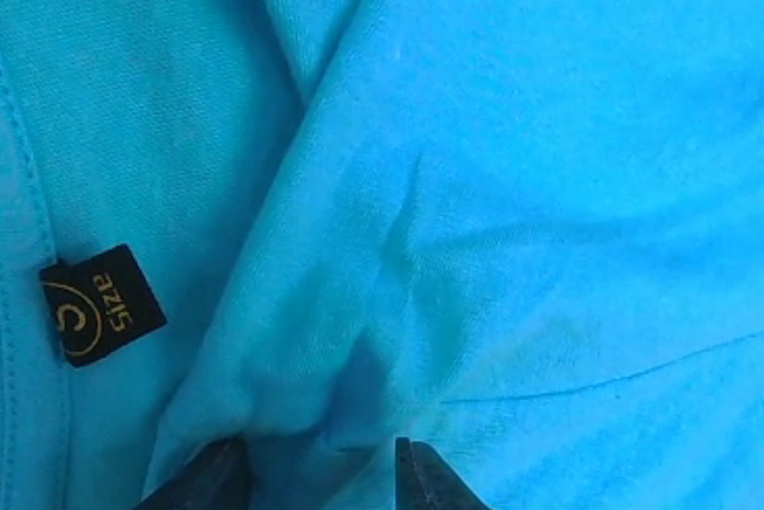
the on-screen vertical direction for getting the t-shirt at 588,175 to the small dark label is down
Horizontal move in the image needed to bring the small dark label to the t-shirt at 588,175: right.
